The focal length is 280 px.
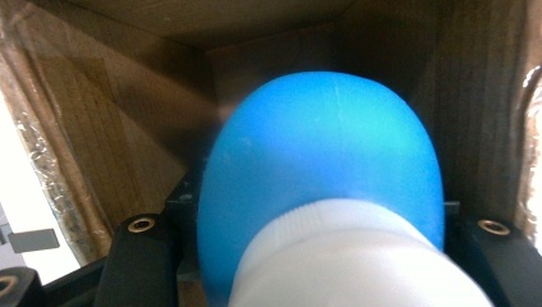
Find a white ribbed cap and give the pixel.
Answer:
(340, 253)

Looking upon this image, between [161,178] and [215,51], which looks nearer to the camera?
[161,178]

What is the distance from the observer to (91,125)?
0.071 m

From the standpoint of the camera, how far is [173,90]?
0.127 metres

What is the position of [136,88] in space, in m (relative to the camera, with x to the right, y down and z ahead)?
(-0.047, -0.023, 0.095)

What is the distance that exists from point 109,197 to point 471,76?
0.097 meters

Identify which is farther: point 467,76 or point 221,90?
point 221,90

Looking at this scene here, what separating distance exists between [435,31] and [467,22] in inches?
0.51

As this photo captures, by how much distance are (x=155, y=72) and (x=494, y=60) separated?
0.360 feet

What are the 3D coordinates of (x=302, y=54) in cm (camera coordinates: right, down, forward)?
(2.2, -7.2, 19.9)

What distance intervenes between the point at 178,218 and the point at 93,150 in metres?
0.029

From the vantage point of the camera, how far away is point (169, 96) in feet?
0.403

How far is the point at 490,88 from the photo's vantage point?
0.063 m

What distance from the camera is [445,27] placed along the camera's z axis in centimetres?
7.4

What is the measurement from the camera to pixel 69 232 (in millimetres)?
63

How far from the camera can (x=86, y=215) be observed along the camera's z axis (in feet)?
0.212

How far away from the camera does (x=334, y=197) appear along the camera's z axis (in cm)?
6.5
